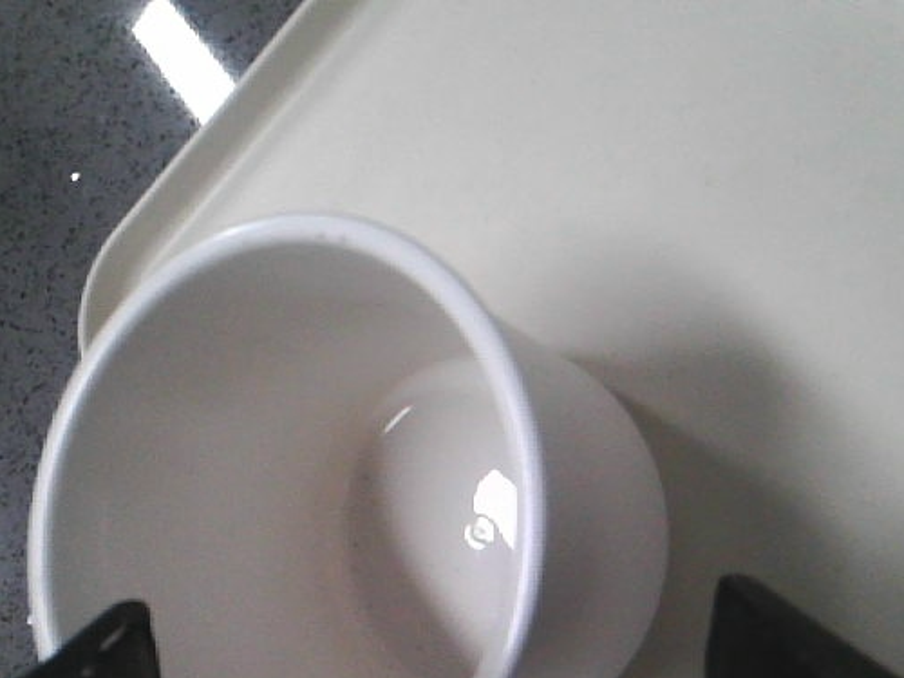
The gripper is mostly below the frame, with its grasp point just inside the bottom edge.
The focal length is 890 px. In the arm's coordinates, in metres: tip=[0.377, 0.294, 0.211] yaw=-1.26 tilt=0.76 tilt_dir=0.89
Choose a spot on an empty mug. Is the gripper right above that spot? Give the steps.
Empty mug: at (304, 599)
Where the gripper would land: (580, 651)
Offset right in the image ≈ -0.067 m
Offset up in the image ≈ 0.012 m
Image right, in the arm's axes = (cos(yaw), sin(yaw)) = (cos(-1.26), sin(-1.26)) = (0.306, -0.952)
Image up, in the arm's axes = (-sin(yaw), cos(yaw)) = (0.952, 0.306)
Move = offset right × image right + offset up × image up = -0.067 × (0.306, -0.952) + 0.012 × (0.952, 0.306) = (-0.009, 0.067) m
Target = tip + move = (0.377, 0.294) + (-0.009, 0.067) = (0.368, 0.361) m
Length of the move = √((-0.009)² + 0.067²) = 0.068 m
Lined up (within 0.02 m)? 0.068 ≥ 0.02, so no
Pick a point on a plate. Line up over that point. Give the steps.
Plate: at (754, 216)
Where the gripper would land: (580, 651)
Offset right in the image ≈ 0.035 m
Offset up in the image ≈ 0.090 m
Image right, in the arm's axes = (cos(yaw), sin(yaw)) = (cos(-1.26), sin(-1.26)) = (0.306, -0.952)
Image up, in the arm's axes = (-sin(yaw), cos(yaw)) = (0.952, 0.306)
Move = offset right × image right + offset up × image up = 0.035 × (0.306, -0.952) + 0.090 × (0.952, 0.306) = (0.096, -0.006) m
Target = tip + move = (0.377, 0.294) + (0.096, -0.006) = (0.473, 0.288) m
Length of the move = √(0.096² + (-0.006)²) = 0.096 m
Lined up already (within 0.02 m)? 0.096 ≥ 0.02, so no
